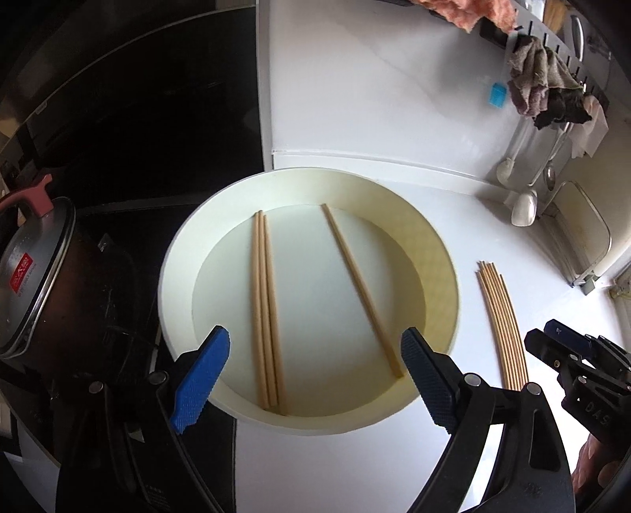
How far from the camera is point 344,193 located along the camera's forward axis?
1.029 ft

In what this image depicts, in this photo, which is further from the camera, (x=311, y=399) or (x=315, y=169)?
(x=315, y=169)

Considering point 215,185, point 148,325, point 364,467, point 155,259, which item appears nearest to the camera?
point 364,467

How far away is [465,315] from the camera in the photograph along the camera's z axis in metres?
0.28

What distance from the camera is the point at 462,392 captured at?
0.06 m

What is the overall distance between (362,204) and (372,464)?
310 millimetres

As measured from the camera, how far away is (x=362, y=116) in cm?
34.1

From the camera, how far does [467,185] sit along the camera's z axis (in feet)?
1.39

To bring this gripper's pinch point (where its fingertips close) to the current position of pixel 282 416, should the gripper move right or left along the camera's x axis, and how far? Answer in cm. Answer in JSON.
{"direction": "left", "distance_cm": 2.7}

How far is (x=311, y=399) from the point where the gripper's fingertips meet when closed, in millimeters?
107

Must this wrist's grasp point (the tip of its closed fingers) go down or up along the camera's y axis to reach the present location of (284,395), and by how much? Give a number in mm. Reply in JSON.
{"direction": "down", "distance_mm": 82}

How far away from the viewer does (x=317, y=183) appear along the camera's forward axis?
0.31 meters

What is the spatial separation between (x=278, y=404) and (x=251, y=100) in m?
0.34

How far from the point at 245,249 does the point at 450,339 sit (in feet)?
0.79

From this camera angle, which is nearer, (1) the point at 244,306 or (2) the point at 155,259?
(1) the point at 244,306

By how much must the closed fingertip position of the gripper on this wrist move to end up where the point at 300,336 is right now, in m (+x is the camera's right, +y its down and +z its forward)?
(-0.015, 0.036, 0.097)

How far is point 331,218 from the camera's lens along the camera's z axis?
315mm

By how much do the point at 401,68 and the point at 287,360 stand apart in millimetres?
421

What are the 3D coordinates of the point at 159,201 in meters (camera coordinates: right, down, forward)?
(-0.282, -0.113, 0.364)

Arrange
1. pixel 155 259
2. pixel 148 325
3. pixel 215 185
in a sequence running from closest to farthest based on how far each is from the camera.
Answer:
pixel 148 325 < pixel 155 259 < pixel 215 185

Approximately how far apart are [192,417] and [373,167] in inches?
17.41

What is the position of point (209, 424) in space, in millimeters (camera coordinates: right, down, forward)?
(-106, 161, 186)

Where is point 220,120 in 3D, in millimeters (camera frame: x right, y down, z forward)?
(-126, -189, 263)

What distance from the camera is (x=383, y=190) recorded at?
0.28m

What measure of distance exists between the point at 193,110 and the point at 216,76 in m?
0.06

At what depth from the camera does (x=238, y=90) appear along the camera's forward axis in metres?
0.23

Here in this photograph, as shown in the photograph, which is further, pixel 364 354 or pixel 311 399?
pixel 364 354
